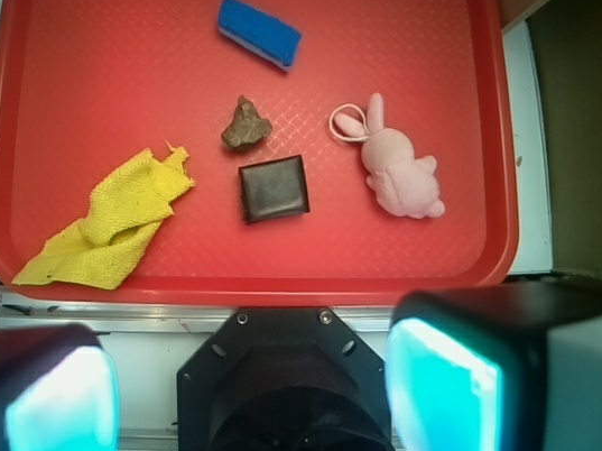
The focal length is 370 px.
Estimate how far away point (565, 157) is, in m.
0.284
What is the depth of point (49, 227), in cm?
28.1
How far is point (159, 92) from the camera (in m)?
0.294
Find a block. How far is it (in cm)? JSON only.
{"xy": [274, 189], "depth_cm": 26.9}
